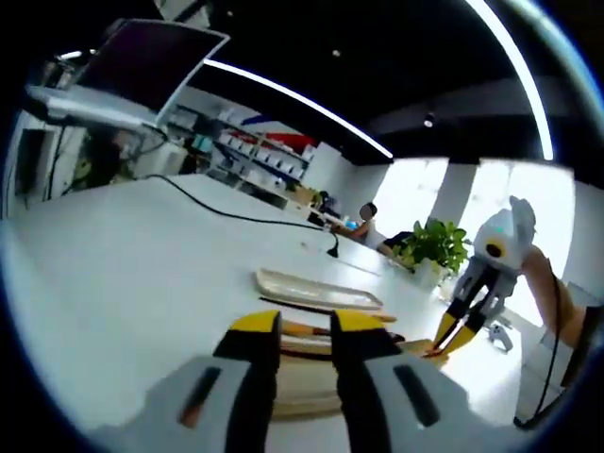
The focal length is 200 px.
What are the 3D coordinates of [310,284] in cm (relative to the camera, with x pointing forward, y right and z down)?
(28.4, 0.4, 9.1)

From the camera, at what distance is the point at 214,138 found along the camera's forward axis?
3106 mm

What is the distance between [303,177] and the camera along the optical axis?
4929 mm

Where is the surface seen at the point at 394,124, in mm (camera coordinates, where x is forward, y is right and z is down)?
(2861, 1504, -1722)

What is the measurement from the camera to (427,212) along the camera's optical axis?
274.6 cm

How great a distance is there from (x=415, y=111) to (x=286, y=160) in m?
3.306

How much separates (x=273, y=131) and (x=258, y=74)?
6.367 ft

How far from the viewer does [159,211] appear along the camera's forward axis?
9.66 inches

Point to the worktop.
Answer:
[123, 283]

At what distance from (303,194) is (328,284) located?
106.48 inches

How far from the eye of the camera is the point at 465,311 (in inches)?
6.30

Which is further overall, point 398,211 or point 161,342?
point 398,211

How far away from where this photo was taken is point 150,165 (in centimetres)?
204.3

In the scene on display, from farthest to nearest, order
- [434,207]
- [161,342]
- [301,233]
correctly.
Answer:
[434,207], [301,233], [161,342]

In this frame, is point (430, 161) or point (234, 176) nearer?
point (430, 161)

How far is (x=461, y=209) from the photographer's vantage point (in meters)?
2.145

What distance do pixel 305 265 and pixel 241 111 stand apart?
5.100 meters

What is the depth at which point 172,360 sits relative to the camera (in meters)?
0.072
